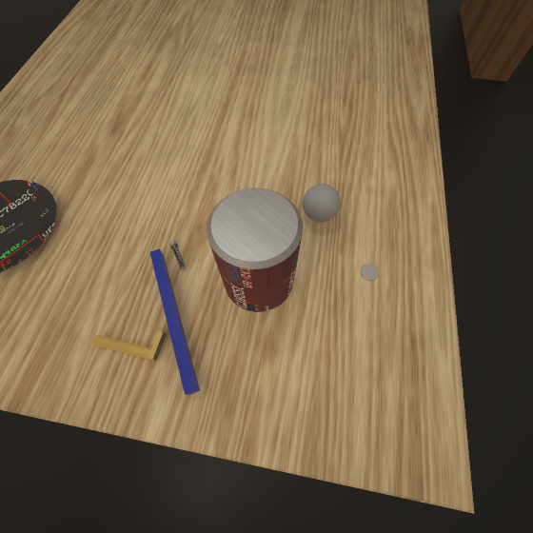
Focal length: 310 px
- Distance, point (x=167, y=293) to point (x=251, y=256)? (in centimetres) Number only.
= 13
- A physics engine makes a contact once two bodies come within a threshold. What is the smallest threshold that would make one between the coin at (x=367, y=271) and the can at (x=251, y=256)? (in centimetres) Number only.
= 7
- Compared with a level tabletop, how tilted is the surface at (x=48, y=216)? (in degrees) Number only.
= 20
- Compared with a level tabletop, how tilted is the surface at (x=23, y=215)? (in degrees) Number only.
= 0
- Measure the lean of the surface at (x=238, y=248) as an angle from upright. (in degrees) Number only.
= 90
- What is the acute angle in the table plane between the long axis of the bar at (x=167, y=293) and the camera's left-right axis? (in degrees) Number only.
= 69
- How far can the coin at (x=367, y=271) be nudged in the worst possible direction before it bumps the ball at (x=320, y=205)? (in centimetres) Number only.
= 6
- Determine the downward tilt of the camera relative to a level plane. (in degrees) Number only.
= 64
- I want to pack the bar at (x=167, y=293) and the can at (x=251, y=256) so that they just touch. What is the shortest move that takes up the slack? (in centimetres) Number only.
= 5
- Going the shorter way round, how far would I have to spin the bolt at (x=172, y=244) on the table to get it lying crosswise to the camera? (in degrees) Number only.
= 64
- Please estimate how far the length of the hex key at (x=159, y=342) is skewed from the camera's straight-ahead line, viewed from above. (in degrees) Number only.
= 76
